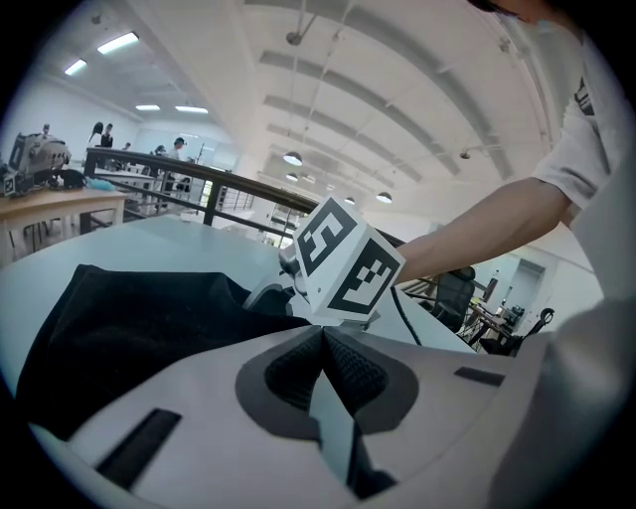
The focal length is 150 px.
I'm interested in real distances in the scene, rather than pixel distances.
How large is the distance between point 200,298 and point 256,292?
0.114m

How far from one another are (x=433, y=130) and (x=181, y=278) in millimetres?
4541

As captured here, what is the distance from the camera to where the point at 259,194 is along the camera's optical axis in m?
0.787

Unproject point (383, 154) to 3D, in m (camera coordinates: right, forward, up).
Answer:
(1.998, 4.102, 3.091)

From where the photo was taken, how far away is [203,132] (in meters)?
3.480

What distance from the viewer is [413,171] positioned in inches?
167.86

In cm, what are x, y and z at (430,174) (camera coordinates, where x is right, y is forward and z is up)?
(360.0, 393.6, 251.6)

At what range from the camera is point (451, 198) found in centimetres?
369.0

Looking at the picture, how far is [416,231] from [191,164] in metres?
5.723

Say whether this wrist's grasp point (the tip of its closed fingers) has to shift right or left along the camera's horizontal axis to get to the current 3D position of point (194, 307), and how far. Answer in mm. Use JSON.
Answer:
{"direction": "left", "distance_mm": 204}

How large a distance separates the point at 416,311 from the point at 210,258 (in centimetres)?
78.6

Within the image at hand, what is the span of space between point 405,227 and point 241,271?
5.831 metres

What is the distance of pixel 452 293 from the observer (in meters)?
1.206

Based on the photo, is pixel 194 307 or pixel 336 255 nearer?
pixel 336 255

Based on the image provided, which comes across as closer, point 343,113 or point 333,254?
point 333,254

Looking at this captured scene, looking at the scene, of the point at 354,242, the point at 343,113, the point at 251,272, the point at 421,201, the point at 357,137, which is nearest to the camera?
the point at 354,242

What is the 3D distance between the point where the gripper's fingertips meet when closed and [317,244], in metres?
0.060

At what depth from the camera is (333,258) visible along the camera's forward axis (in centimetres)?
9.7

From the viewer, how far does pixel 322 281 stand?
96 millimetres

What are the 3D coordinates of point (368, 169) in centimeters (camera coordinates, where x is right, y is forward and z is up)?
(183.6, 521.2, 315.2)

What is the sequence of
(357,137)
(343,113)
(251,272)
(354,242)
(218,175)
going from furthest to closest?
(357,137), (343,113), (218,175), (251,272), (354,242)

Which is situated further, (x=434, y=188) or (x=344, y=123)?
(x=434, y=188)

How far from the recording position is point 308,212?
2.901 feet

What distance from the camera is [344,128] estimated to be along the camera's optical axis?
3.656 meters

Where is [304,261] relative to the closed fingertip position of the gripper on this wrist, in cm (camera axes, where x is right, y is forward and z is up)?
(-2.1, 1.0, 4.5)

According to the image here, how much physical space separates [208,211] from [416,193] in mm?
6252

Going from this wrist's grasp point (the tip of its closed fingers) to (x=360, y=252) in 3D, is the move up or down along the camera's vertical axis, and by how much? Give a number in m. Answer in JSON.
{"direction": "up", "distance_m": 0.053}
